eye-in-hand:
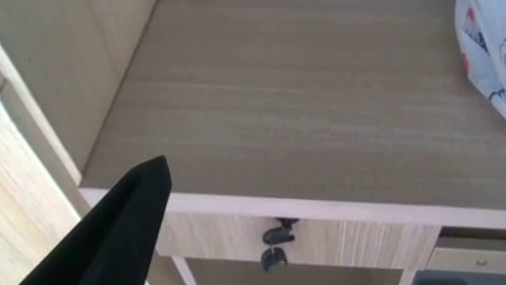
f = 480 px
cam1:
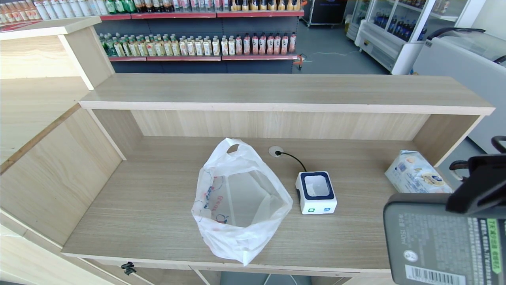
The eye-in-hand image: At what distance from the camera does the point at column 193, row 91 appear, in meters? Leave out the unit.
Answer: 0.485
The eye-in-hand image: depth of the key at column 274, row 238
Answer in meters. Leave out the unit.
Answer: 0.428
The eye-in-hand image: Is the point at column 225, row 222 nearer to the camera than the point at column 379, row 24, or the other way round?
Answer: point at column 225, row 222
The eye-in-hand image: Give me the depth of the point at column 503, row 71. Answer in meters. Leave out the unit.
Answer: 0.392
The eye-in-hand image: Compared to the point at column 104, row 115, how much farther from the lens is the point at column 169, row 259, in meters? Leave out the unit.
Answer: 0.151
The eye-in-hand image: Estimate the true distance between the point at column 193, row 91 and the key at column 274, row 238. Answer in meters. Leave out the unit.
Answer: 0.166
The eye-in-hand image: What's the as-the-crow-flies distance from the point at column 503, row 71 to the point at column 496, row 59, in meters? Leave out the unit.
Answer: 0.017
